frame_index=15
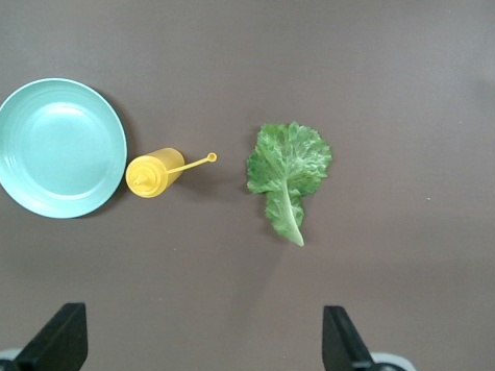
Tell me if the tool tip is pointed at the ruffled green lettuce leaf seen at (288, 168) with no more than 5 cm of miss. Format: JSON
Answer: {"estimate": false}
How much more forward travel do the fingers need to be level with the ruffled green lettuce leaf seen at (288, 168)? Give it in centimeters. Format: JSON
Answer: {"estimate_cm": 40.9}
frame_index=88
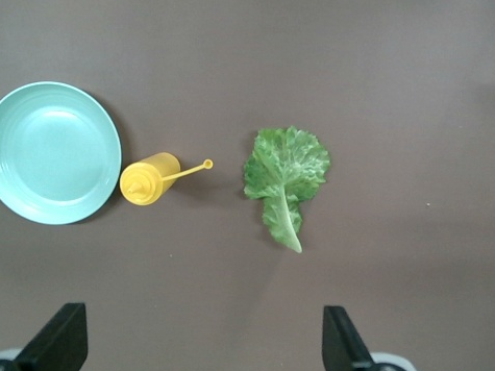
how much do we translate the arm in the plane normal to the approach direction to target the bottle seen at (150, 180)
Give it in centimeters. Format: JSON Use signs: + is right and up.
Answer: {"right_cm": -7.7, "up_cm": 1.5}
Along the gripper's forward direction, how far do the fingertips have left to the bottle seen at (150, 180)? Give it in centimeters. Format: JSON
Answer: {"estimate_cm": 27.5}
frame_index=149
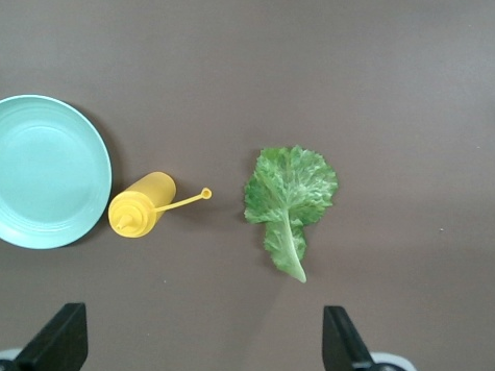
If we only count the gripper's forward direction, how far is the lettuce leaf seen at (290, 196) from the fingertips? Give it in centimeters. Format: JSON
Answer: {"estimate_cm": 35.3}
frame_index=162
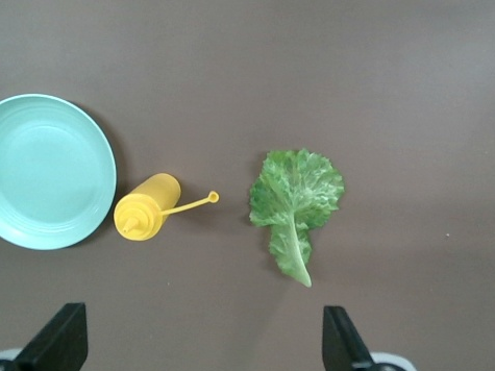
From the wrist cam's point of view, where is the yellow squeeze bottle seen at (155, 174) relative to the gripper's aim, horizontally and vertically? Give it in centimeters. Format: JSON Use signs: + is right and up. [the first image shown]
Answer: {"right_cm": -7.5, "up_cm": 2.1}
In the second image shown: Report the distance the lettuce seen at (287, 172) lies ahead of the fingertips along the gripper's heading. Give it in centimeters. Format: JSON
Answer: {"estimate_cm": 39.9}
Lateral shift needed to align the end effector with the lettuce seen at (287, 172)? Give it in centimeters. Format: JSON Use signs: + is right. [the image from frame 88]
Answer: {"right_cm": 8.7}
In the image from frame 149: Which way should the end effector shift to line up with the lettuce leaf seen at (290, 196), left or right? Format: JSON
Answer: {"estimate": "right"}
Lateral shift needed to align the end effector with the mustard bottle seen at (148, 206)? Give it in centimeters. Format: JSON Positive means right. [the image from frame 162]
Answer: {"right_cm": -7.0}
